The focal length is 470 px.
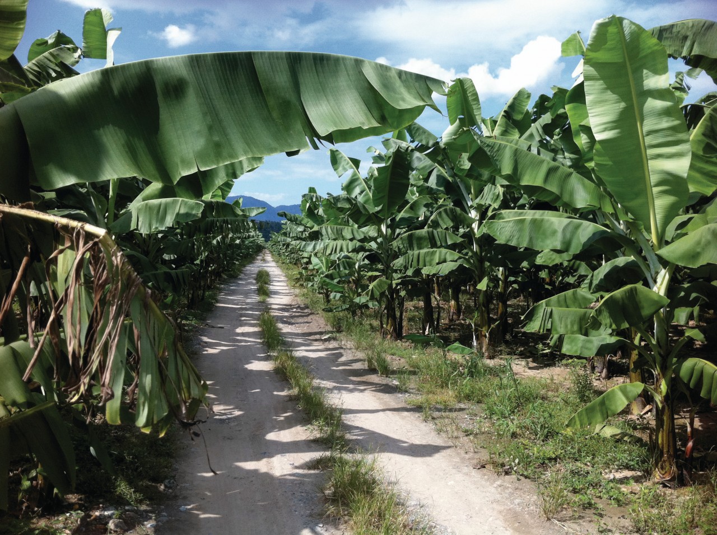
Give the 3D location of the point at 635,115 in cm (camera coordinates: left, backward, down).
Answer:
(-239, -404, -131)

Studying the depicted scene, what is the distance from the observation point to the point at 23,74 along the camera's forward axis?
4465 millimetres

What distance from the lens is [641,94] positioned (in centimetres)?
401

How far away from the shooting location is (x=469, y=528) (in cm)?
416

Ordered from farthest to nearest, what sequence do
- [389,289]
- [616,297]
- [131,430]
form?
[389,289] → [131,430] → [616,297]

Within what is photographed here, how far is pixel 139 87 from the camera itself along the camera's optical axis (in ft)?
9.52

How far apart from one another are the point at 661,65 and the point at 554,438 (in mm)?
4137

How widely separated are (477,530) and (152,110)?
13.8ft

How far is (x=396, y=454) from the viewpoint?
5.62 m

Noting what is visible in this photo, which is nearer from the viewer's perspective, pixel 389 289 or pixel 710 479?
pixel 710 479

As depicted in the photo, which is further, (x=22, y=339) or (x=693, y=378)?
(x=693, y=378)

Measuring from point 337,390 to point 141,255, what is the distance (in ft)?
12.7

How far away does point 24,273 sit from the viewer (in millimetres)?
2383

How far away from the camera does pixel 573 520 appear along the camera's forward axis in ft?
13.7

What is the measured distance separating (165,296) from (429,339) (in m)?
5.99

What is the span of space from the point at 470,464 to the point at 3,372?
457cm

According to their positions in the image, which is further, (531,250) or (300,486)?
(531,250)

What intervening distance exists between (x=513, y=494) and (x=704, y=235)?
296cm

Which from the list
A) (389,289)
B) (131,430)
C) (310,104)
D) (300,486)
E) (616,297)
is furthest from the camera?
(389,289)

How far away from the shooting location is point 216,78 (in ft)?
9.95

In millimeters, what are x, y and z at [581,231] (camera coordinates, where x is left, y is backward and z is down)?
(-2303, -4828, -373)

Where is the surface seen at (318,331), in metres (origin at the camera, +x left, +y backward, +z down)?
(1.14, -13.32, 1.83)

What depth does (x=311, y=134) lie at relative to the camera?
3.07 m
